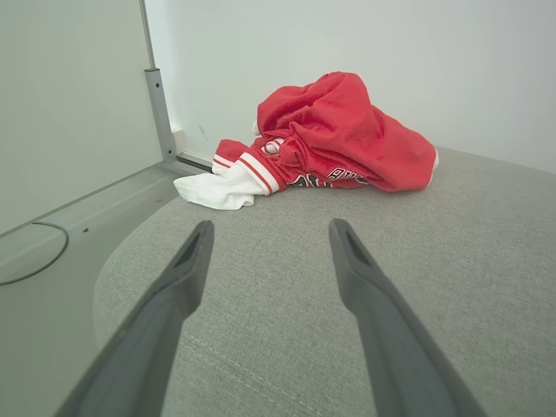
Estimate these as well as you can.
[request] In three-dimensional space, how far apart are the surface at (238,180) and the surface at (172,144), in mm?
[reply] It comes to 856 mm.
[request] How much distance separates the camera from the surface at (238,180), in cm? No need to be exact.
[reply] The depth is 34 cm.
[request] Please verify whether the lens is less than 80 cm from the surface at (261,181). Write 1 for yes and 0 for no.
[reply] 1
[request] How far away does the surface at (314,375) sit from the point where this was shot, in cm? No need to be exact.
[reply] Somewhere near 19 cm.
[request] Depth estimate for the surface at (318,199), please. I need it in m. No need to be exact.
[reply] Looks like 0.33 m.
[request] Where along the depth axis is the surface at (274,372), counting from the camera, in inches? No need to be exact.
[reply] Estimated at 7 in.
